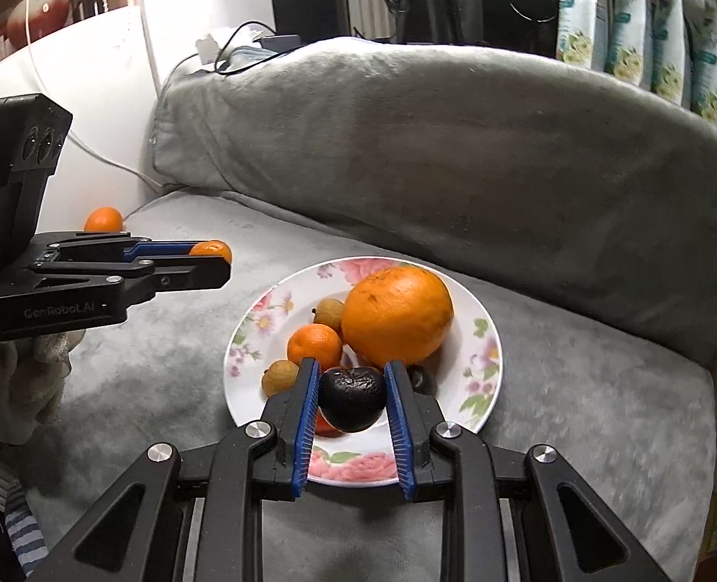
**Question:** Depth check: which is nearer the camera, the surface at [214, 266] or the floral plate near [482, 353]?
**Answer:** Weighing the surface at [214, 266] against the floral plate near [482, 353] for camera distance, the nearer is the surface at [214, 266].

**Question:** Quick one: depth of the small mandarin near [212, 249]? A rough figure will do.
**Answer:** The distance from the camera to the small mandarin near [212, 249] is 17 centimetres.

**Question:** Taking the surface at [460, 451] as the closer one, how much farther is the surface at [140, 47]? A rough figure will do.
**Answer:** Relative to the surface at [460, 451], the surface at [140, 47] is further back by 27 centimetres.

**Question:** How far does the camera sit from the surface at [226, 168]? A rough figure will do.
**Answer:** The surface at [226, 168] appears at a camera distance of 42 centimetres.

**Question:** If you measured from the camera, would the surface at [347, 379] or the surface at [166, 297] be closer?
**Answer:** Out of the surface at [347, 379] and the surface at [166, 297], closest to the camera is the surface at [347, 379].

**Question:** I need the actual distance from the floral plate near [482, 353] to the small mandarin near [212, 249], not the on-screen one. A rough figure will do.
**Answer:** The distance from the floral plate near [482, 353] to the small mandarin near [212, 249] is 18 centimetres.

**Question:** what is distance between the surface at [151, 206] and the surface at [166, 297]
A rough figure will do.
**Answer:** Measured in 3D, the distance from the surface at [151, 206] to the surface at [166, 297] is 29 centimetres.

